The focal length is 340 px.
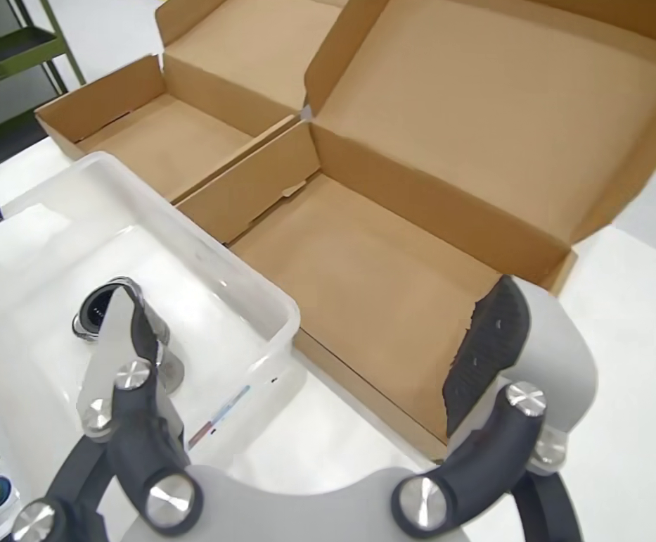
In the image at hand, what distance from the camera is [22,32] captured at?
118.8 cm

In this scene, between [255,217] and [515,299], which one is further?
[255,217]

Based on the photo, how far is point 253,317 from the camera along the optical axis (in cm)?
31.8

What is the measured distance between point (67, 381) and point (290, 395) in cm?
21.3

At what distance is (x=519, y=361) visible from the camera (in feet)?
0.257

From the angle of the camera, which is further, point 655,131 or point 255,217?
point 255,217

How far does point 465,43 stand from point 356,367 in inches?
13.53

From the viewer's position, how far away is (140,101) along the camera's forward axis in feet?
1.753

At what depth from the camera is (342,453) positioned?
0.271m

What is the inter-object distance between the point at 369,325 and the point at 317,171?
22.3cm

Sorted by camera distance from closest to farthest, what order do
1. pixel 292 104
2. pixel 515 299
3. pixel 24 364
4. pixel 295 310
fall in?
pixel 515 299, pixel 295 310, pixel 24 364, pixel 292 104

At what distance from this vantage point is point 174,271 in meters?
0.367

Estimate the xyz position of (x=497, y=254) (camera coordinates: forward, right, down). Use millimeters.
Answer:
(343, 171, -17)

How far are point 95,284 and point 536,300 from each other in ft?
1.364

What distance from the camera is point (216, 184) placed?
34.7cm

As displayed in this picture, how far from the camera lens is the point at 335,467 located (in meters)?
0.265

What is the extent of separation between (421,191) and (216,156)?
0.954 ft

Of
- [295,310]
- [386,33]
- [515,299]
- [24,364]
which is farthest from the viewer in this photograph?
[386,33]

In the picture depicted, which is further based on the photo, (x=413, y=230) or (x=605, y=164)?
(x=413, y=230)

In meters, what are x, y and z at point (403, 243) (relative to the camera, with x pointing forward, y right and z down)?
(0.378, 0.083, -0.031)

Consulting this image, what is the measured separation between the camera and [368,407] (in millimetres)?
285

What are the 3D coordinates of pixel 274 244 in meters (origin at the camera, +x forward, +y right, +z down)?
(0.381, -0.063, -0.031)

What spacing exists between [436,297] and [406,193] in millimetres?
118
